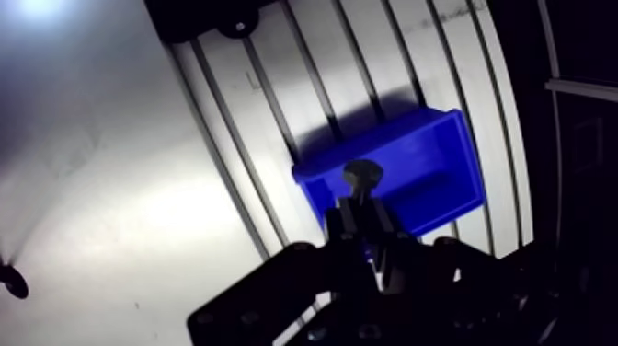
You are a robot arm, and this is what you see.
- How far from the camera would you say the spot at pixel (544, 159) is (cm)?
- Around 142.7 centimetres
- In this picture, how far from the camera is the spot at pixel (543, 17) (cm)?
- Around 118.9 centimetres
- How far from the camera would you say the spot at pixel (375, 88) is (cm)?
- Around 35.7 centimetres
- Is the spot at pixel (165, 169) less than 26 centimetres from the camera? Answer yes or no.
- No
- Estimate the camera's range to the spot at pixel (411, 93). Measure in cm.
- Around 36.0 centimetres
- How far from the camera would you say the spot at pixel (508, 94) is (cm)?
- Around 36.1 centimetres
